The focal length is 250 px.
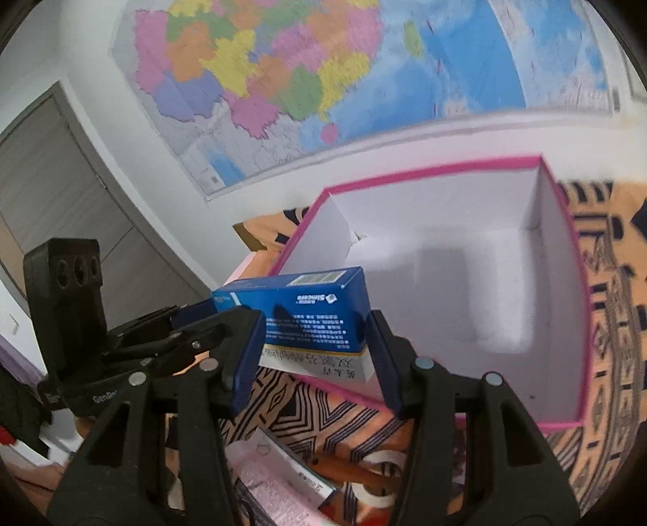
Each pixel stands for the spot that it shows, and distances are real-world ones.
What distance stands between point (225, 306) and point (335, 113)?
28.8 cm

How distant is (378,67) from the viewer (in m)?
0.226

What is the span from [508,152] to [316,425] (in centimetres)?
38.1

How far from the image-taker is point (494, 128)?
0.665ft

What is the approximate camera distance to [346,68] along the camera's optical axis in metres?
0.245

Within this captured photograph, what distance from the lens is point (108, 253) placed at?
100.4 cm

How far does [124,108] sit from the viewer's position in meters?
0.555

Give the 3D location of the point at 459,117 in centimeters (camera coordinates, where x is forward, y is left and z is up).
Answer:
(22.0, -17.0, 15.8)

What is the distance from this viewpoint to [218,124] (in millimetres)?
435

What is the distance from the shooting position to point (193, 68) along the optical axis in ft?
1.120

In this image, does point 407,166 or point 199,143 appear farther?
point 199,143

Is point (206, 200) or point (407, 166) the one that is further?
point (206, 200)

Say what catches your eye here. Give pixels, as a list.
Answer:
- grey door [61, 194]

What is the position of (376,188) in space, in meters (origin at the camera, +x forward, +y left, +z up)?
(0.305, -0.081, 0.084)

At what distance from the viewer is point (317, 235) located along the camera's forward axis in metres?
0.334

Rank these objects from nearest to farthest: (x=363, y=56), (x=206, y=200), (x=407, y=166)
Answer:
1. (x=363, y=56)
2. (x=407, y=166)
3. (x=206, y=200)

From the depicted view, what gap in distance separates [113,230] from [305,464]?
1417mm

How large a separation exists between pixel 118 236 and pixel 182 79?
1.078m
